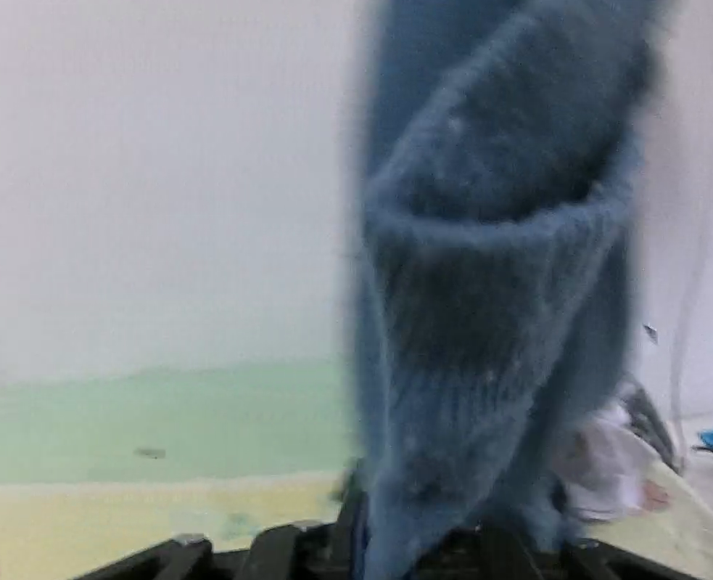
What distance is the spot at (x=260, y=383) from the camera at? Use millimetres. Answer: About 651 mm.
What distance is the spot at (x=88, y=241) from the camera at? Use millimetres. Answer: About 613 mm.
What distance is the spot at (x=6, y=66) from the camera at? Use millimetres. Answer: About 526 mm.
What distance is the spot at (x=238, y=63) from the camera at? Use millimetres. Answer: About 585 mm.
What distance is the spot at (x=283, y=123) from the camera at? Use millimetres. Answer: About 616 mm.
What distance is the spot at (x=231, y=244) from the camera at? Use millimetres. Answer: About 646 mm.
